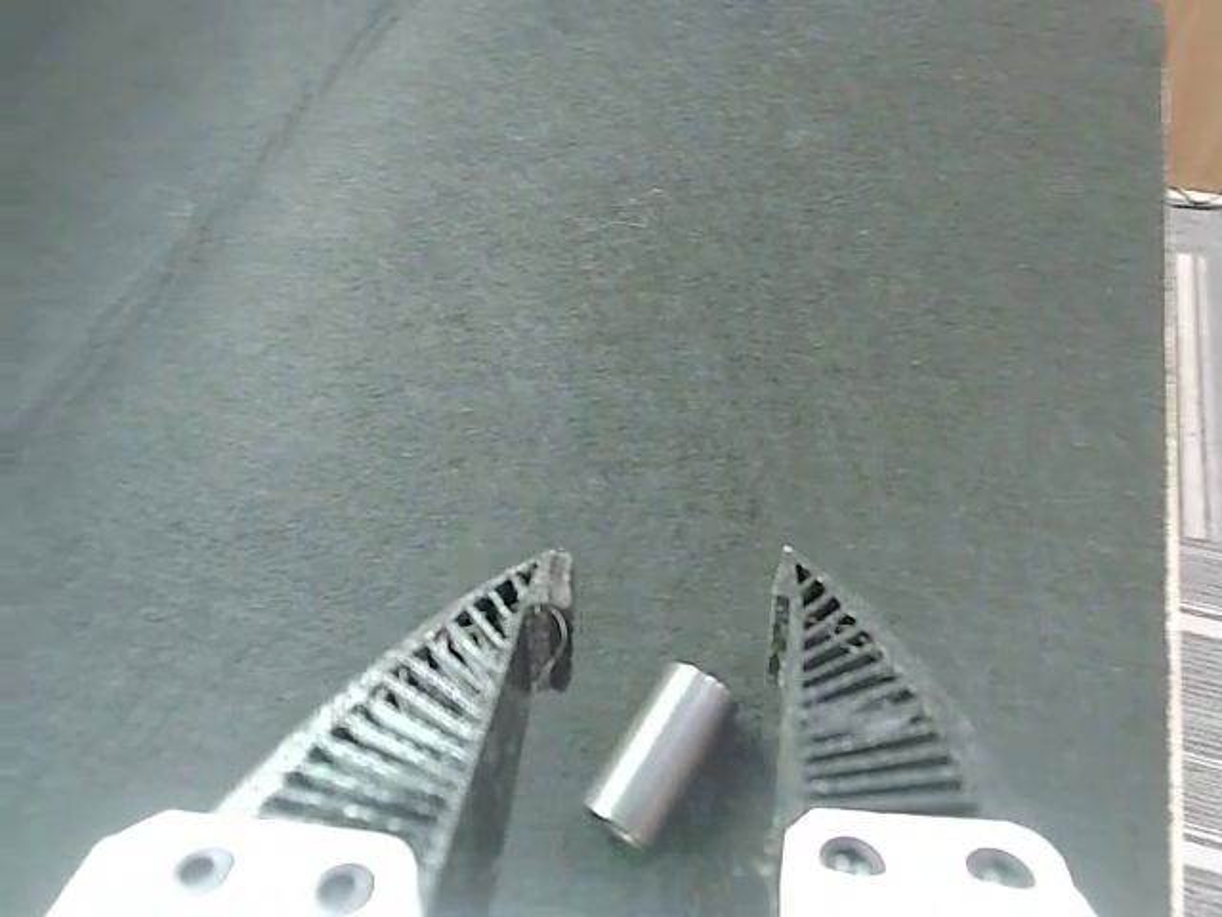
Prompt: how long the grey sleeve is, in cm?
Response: 3.4 cm

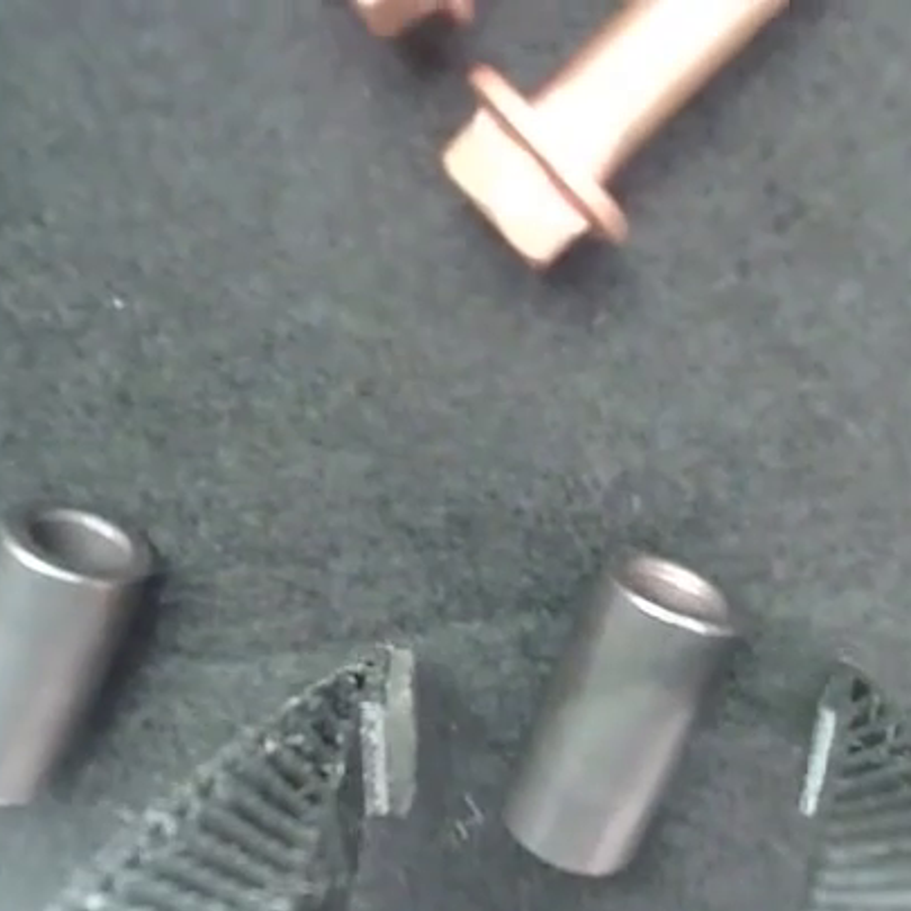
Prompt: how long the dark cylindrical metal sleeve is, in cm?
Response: 4.0 cm

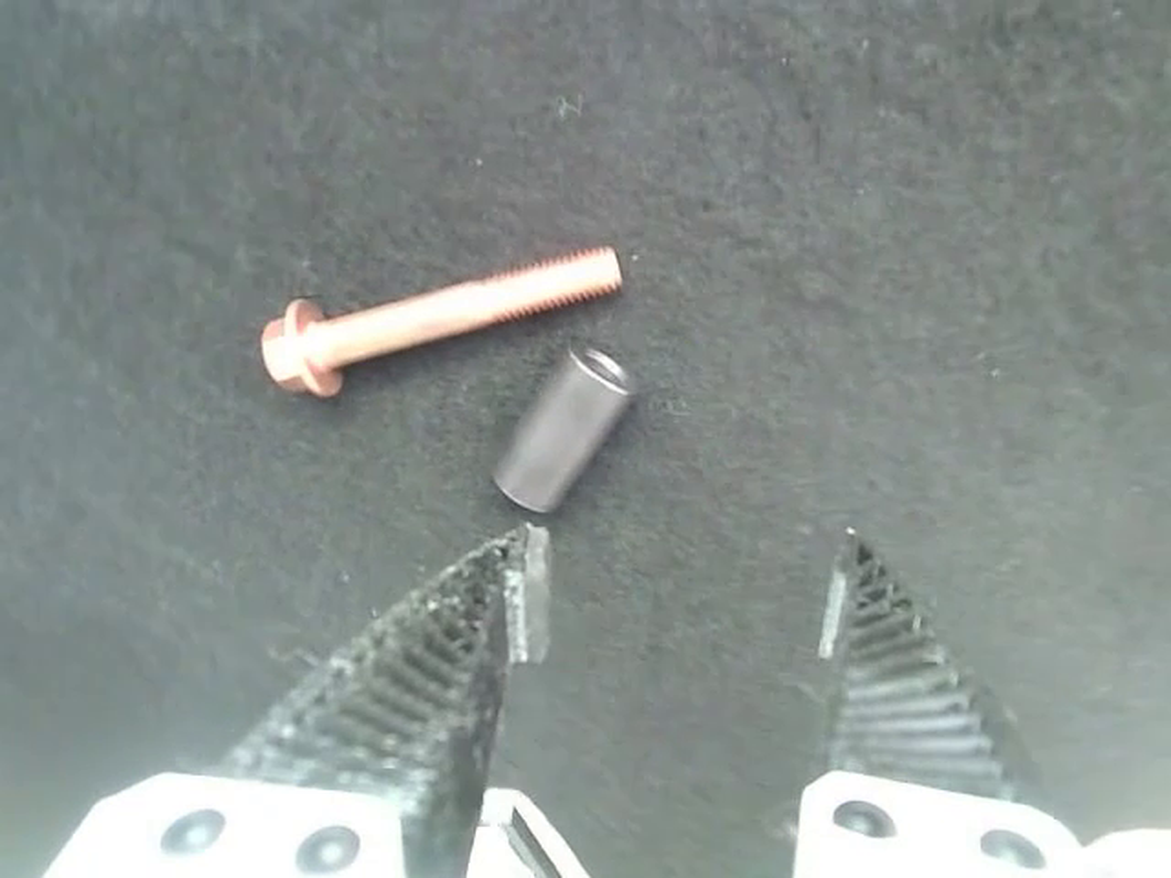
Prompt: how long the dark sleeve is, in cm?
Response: 3.7 cm

